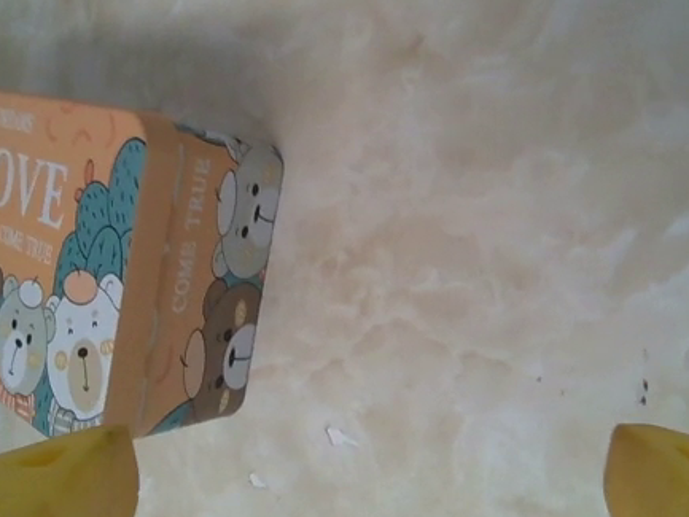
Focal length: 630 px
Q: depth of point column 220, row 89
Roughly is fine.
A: Roughly 30 centimeters
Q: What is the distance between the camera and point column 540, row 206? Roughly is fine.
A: Roughly 20 centimeters
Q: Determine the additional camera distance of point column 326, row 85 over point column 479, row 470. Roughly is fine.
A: Roughly 4 centimeters
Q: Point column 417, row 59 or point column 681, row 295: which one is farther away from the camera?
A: Point column 417, row 59
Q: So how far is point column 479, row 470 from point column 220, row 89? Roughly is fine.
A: Roughly 20 centimeters
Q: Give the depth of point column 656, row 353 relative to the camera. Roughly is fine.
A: Roughly 18 centimeters
